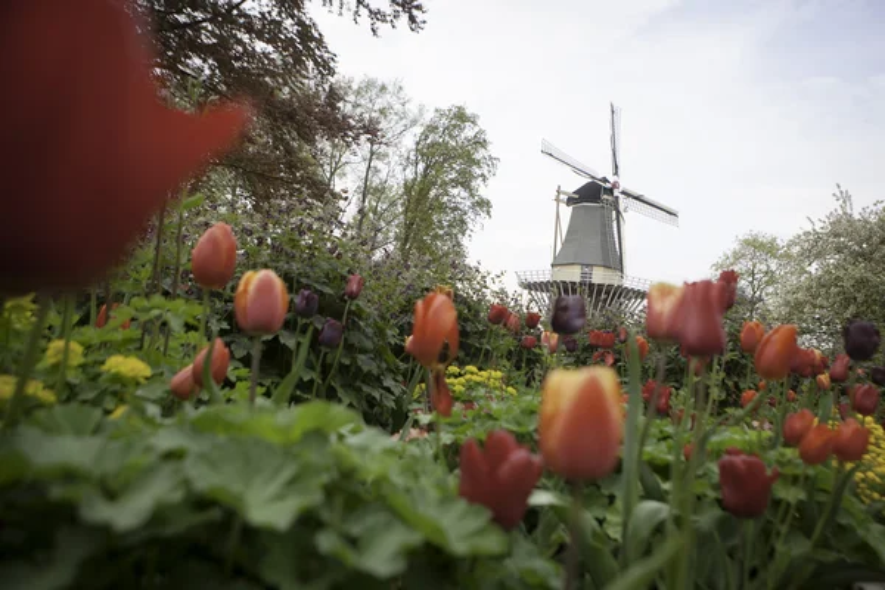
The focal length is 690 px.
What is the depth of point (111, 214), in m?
0.346
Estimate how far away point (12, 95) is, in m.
0.316
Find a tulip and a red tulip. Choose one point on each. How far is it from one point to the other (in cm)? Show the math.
Tulip: at (581, 422), depth ~ 38.7 cm
Red tulip: at (499, 477), depth ~ 41.9 cm
Difference in the image plane ~ 5.9 cm
Depth difference = 41.9 - 38.7 = 3.2 cm
Straight-line distance = sqrt(difference in the image plane**2 + depth difference**2) = sqrt(5.9**2 + 3.2**2) = 6.7 cm
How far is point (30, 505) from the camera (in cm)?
35.1
